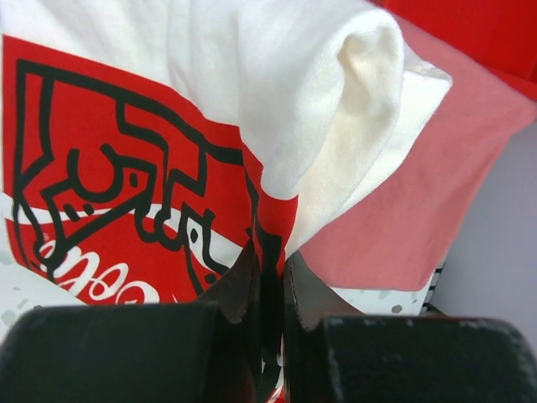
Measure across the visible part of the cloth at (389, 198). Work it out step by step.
Real size ~ 21.0 cm
Edges: (338, 286), (471, 59)
Apparent size = sqrt((471 - 338)**2 + (286 - 59)**2) = 263 px
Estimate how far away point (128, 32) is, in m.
0.177
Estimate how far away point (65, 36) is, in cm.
18.6
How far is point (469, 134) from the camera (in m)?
0.275
